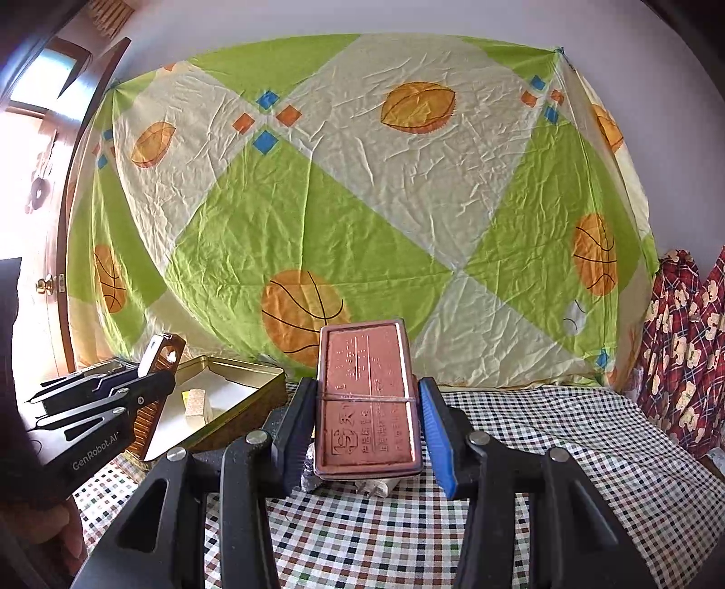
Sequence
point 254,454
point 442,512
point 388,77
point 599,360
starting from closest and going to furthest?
point 254,454
point 442,512
point 388,77
point 599,360

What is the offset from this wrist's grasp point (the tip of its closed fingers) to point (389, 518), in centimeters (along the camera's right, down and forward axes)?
(2.0, 14.6, 6.7)

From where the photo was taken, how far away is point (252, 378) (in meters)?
0.445

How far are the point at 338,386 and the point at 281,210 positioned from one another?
0.373m

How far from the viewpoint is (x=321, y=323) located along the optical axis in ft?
1.414

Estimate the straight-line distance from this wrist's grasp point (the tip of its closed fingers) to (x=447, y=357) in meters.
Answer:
0.334

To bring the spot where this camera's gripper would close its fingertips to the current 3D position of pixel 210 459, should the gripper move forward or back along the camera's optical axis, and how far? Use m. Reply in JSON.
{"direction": "back", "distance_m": 0.061}

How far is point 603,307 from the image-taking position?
39.2 centimetres

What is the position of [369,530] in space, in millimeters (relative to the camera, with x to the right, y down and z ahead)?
(3, 184, 181)

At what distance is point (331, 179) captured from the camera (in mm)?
401

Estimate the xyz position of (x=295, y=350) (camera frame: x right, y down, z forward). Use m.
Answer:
(-0.114, 0.064, 0.438)

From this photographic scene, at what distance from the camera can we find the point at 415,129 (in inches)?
15.18

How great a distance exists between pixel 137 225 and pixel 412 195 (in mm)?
558

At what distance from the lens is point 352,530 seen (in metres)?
0.181

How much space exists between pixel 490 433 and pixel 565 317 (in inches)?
10.28

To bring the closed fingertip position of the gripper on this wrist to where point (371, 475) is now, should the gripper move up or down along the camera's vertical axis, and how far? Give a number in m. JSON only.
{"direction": "down", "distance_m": 0.025}

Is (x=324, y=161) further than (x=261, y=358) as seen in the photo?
No

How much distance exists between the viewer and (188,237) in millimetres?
418

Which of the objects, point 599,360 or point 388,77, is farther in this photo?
point 599,360

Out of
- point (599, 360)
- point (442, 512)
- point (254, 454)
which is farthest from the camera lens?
point (599, 360)

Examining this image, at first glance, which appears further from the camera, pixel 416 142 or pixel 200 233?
pixel 200 233

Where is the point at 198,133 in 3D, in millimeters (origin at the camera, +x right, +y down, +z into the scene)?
(-328, -348, 389)

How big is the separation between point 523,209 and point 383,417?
1.455 ft

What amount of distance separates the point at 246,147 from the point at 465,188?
0.380m

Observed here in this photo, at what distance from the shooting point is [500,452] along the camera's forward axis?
6.7 centimetres

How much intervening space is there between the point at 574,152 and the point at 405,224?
15.78 inches

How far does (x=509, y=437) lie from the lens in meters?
0.306
